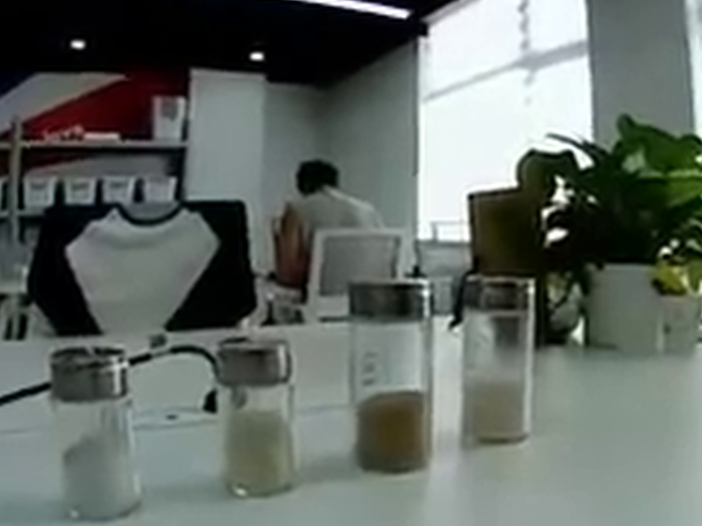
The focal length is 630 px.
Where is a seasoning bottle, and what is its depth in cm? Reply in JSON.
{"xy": [386, 309], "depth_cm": 38.7}
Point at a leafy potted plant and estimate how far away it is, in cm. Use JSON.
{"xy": [634, 210], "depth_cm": 87.9}
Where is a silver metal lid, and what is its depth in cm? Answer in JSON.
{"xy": [88, 375], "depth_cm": 29.3}
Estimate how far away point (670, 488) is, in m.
0.353
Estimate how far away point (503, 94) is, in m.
3.623
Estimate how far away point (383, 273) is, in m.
2.690
